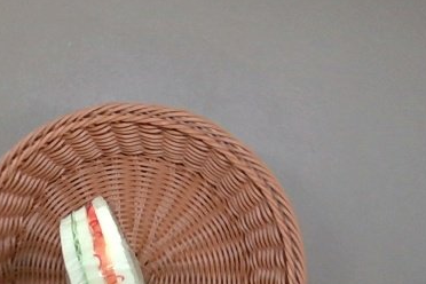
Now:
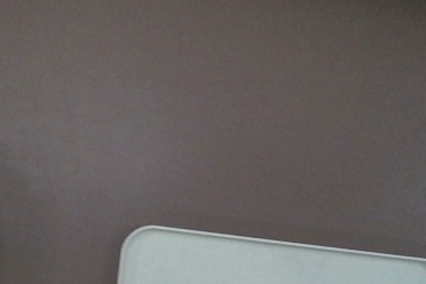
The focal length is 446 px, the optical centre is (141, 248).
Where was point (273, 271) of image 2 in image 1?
out of view
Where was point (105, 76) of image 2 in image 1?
out of view
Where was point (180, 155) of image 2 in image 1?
out of view
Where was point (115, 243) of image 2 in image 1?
out of view
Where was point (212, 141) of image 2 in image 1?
out of view
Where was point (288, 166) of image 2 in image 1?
out of view
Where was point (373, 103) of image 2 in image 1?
out of view
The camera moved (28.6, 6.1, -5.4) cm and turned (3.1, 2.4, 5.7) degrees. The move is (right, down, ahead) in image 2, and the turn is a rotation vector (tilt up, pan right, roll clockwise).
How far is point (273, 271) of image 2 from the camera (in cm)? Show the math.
In image 1: out of view, so can't triangulate
Depth ≈ 49.9 cm
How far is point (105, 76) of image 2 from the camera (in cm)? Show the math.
In image 1: out of view, so can't triangulate
Depth ≈ 47.6 cm
